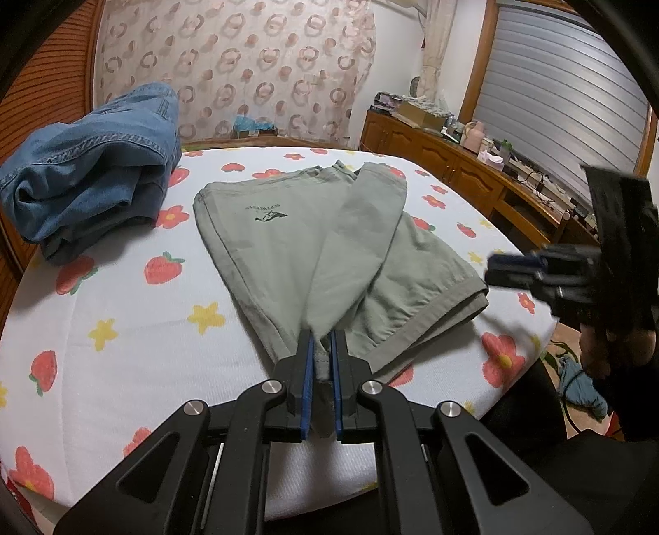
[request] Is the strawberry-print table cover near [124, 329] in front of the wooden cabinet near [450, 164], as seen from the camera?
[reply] yep
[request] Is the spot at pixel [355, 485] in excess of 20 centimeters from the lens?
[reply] nope
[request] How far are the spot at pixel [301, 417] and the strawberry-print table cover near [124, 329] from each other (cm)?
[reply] 13.2
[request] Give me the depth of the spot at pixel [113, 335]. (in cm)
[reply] 11.8
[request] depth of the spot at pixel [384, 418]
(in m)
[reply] 0.063
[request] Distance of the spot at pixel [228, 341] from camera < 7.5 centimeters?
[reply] nope
